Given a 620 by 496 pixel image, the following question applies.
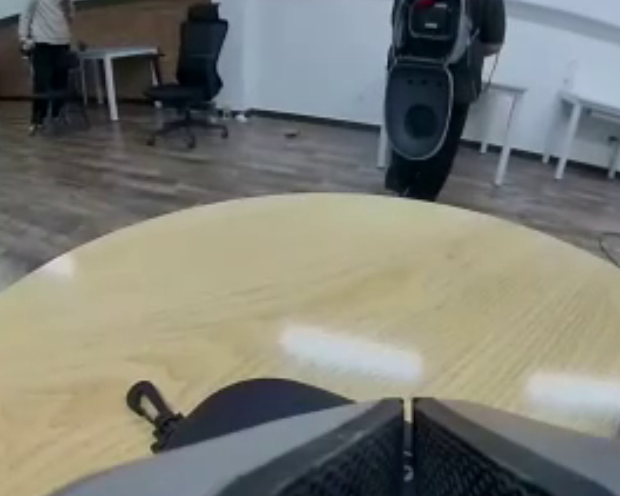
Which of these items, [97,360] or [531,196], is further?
[531,196]

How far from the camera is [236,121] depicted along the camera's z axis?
3706 millimetres

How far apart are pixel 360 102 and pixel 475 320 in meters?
3.56

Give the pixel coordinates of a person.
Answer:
[484, 15]

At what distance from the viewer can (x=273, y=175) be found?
8.183ft

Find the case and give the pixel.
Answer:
(240, 405)

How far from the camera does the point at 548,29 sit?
2.39m

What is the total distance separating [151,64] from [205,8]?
1.35 metres

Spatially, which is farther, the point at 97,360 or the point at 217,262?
the point at 217,262

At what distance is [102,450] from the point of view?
0.15m

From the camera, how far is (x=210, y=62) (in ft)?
9.37

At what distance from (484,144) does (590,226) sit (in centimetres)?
157.3

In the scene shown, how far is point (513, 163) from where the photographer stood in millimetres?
2952

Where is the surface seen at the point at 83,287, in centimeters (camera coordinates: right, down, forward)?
(-16.6, 3.0, 25.1)

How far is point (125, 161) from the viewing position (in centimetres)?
268.6

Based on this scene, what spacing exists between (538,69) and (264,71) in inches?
110.26

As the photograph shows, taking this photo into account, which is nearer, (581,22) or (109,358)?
(109,358)

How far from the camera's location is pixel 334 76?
3.38 metres

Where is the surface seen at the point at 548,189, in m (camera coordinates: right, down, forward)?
(1.926, -0.478, 2.437)
